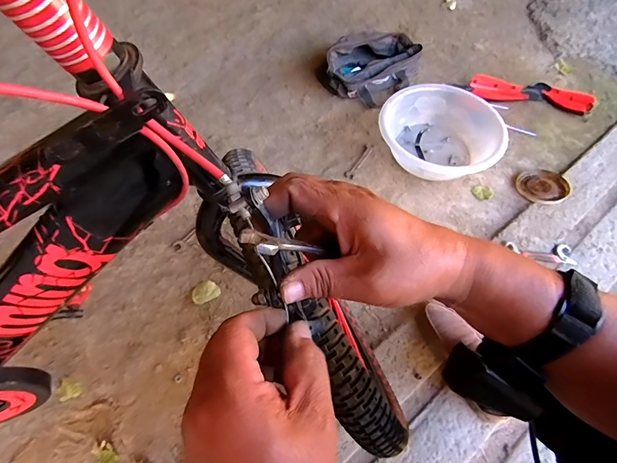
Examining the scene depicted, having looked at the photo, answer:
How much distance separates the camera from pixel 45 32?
0.181m

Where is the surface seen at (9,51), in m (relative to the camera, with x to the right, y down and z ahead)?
(-0.945, -0.568, 1.144)

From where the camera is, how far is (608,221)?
917 mm

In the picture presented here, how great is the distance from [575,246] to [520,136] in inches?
15.29

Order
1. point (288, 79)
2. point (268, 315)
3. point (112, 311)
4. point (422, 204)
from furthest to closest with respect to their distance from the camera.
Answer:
point (288, 79), point (422, 204), point (112, 311), point (268, 315)

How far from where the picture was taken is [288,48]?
1.278m

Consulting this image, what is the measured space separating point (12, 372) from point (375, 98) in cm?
105.9

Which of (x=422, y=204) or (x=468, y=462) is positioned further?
(x=422, y=204)

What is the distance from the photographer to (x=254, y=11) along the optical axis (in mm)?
1390

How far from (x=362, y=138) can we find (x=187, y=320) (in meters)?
0.691

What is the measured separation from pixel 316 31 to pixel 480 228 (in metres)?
0.937

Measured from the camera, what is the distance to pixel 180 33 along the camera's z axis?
4.252 ft

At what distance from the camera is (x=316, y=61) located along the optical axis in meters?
1.254

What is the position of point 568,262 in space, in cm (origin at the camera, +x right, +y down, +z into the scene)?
(61.4, 7.3, 85.8)

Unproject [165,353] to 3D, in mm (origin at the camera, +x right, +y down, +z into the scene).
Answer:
(-310, 265, 784)

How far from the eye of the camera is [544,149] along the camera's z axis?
1.066m

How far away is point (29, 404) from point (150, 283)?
1.193ft

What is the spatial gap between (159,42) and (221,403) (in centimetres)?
138.1

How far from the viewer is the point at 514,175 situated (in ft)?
3.327

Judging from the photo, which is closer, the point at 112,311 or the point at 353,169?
the point at 112,311

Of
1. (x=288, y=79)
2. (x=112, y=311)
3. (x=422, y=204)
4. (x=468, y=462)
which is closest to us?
(x=468, y=462)

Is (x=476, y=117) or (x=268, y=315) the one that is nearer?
(x=268, y=315)

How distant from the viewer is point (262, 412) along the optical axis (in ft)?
0.569
